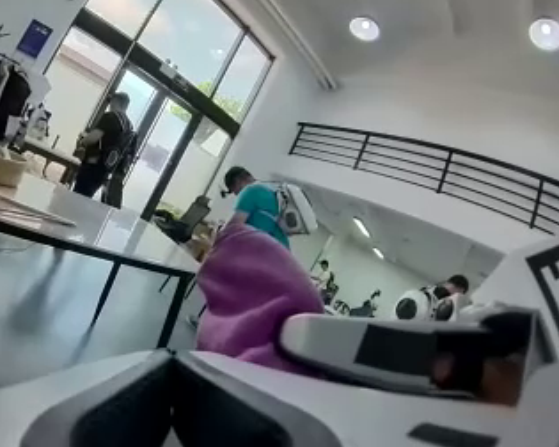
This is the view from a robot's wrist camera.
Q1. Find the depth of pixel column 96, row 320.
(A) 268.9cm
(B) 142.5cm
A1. (B)

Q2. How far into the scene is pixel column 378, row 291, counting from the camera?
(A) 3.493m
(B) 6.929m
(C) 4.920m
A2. (B)

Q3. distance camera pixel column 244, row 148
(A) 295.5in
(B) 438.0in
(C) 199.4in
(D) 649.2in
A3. (C)

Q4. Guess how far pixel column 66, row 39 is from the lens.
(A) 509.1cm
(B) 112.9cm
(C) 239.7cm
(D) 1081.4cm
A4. (C)

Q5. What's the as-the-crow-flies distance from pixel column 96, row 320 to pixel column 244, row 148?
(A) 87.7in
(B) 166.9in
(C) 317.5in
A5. (B)

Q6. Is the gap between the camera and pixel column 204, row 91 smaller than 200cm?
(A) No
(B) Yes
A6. (A)

